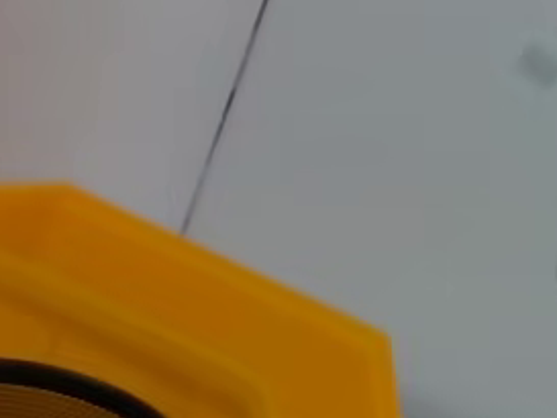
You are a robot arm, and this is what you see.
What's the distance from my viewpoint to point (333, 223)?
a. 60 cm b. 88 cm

b.

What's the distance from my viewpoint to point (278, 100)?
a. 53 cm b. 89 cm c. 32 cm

b.

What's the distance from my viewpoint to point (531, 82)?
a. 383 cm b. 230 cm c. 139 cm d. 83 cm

d.

